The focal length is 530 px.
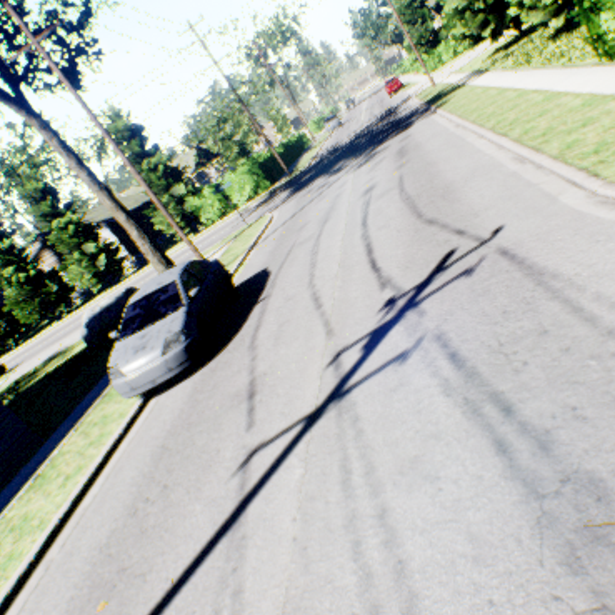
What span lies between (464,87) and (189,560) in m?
24.6

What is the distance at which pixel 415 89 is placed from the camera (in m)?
43.3

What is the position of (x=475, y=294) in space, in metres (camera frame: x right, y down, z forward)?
(2.13, -0.18, 6.45)

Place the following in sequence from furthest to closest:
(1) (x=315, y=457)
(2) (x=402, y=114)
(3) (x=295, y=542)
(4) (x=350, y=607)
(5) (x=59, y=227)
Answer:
1. (5) (x=59, y=227)
2. (2) (x=402, y=114)
3. (1) (x=315, y=457)
4. (3) (x=295, y=542)
5. (4) (x=350, y=607)

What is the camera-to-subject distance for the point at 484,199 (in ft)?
30.5

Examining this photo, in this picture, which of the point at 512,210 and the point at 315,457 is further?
the point at 512,210

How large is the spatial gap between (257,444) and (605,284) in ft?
14.3

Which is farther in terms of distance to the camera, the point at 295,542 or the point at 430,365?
the point at 430,365

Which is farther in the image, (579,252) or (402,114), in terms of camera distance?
(402,114)

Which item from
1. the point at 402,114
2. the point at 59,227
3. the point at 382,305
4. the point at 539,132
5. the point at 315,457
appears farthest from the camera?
the point at 59,227

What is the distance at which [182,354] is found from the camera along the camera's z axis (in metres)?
10.7

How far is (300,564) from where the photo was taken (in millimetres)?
4506

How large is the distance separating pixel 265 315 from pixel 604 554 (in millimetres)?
8931

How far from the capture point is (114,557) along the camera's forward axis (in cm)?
666

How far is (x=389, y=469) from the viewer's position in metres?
4.74

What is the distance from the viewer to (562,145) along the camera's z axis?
28.9 feet

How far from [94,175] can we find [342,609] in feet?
71.3

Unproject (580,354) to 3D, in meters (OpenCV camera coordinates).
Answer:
(2.35, 0.40, 4.34)

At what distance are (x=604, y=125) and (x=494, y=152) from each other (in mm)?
3382

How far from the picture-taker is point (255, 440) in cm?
686

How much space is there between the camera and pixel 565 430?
12.4 feet

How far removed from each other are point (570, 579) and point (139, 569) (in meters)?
4.62

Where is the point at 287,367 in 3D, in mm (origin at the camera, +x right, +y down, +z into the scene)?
(-244, 871, 8246)
